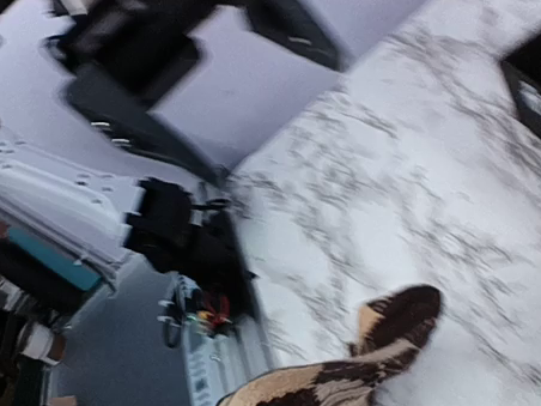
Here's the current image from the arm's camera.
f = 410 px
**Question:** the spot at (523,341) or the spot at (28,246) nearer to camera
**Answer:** The spot at (523,341)

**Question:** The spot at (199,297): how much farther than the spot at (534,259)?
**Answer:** 22.7 centimeters

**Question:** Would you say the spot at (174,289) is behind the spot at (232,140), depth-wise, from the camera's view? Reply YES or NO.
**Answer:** NO

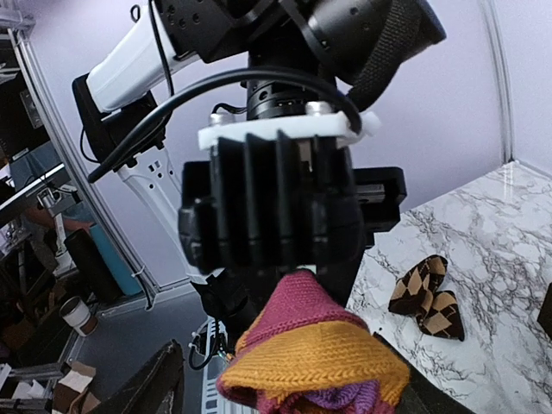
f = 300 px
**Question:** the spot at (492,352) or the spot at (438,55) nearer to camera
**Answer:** The spot at (492,352)

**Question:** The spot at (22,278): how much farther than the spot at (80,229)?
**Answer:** 170.7 centimeters

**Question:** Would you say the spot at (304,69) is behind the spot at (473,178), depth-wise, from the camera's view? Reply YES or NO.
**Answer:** NO

